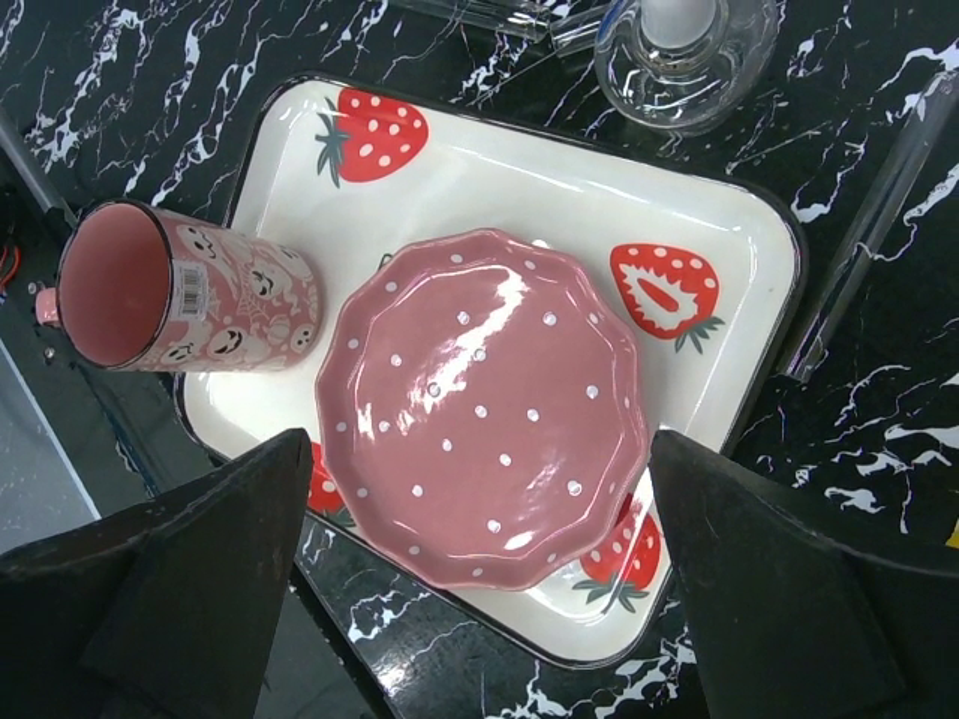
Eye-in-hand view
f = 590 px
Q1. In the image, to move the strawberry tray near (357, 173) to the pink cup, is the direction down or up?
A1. Down.

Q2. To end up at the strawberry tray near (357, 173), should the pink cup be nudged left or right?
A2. Right.

